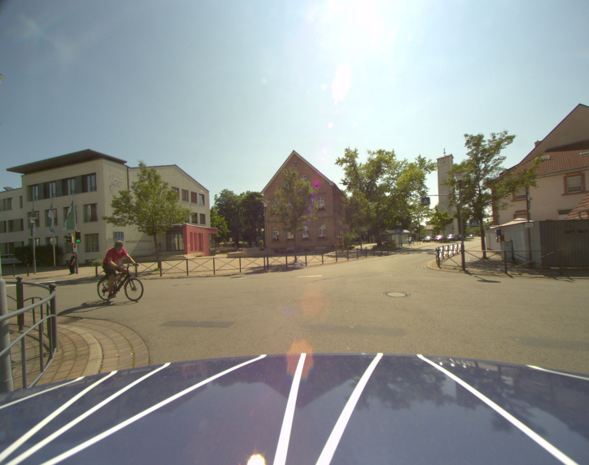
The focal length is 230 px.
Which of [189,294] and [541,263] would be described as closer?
[189,294]

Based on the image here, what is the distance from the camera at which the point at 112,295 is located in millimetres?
7020

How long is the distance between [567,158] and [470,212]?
769 inches

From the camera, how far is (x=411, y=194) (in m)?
33.9

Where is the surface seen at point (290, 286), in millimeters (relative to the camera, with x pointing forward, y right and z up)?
(8526, -140, -2056)

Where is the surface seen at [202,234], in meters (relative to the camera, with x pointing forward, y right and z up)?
(34.09, -13.47, -0.36)

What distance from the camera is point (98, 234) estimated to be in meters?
25.0

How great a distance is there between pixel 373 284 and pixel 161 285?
33.0 ft

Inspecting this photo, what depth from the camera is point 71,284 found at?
12971 mm

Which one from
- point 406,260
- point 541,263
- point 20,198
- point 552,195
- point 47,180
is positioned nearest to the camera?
point 541,263

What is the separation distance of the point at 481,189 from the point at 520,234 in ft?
16.3

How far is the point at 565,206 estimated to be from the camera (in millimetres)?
20421

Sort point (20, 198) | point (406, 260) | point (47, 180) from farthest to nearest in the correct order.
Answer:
1. point (20, 198)
2. point (47, 180)
3. point (406, 260)

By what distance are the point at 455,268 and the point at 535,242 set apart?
10.6ft

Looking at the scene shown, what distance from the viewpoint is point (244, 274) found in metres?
14.0

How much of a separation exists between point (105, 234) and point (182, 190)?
1231 centimetres

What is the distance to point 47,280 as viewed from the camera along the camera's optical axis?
602 inches

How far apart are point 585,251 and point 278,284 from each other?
1238 cm

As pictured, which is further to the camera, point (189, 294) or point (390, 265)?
point (390, 265)

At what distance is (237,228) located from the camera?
51.7m

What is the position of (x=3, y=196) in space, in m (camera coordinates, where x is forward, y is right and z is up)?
(36.48, -43.87, 5.38)

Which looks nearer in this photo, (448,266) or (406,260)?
(448,266)

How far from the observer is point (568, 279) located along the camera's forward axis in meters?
7.74
